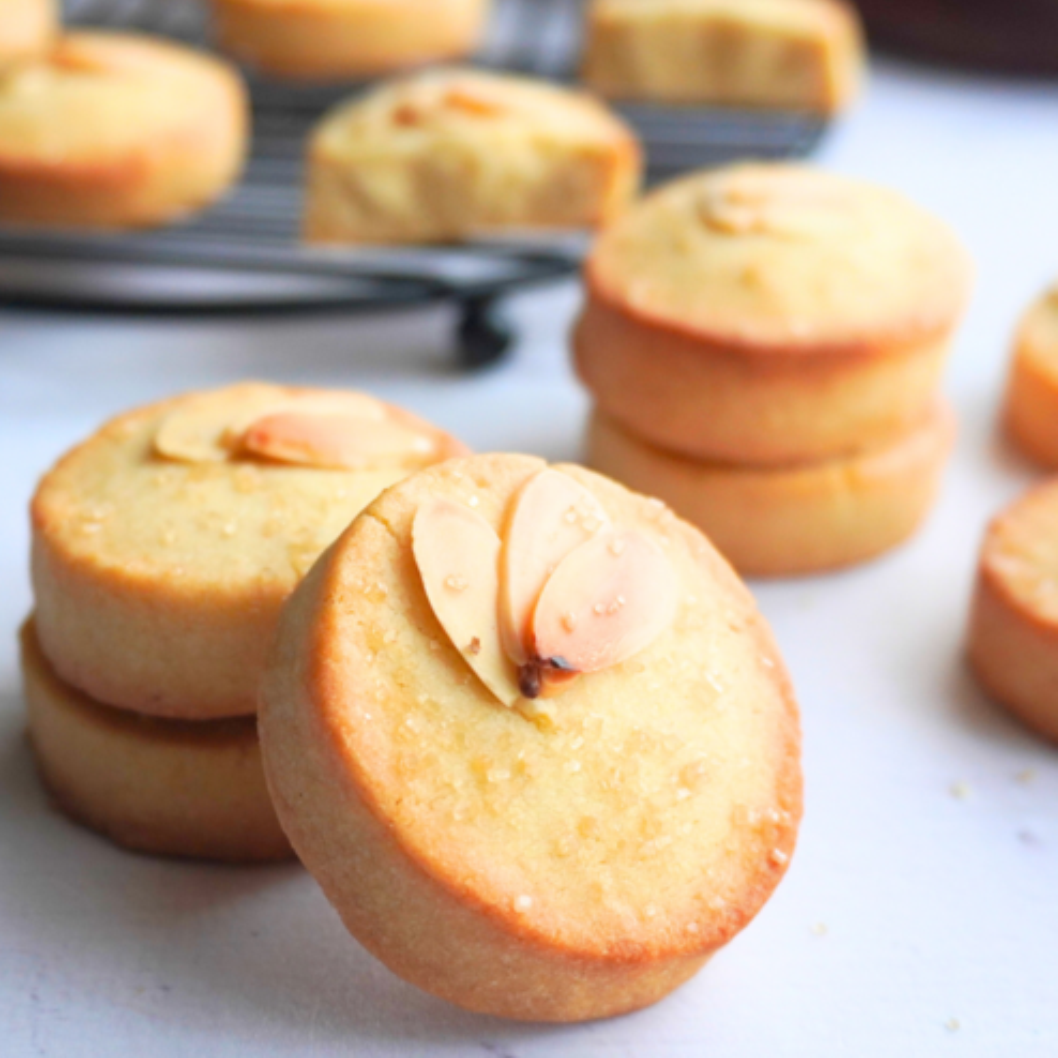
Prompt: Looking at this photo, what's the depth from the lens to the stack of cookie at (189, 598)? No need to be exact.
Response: About 22 cm from the camera.

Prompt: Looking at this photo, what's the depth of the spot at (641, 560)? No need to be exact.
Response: About 22 cm from the camera.

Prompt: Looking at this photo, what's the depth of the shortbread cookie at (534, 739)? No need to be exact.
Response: About 20 cm from the camera.

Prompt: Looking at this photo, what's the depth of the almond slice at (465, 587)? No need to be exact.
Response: About 21 cm from the camera.

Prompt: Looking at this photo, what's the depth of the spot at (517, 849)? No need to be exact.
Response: About 20 cm from the camera.

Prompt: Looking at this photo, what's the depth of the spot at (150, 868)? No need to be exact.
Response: About 23 cm from the camera.

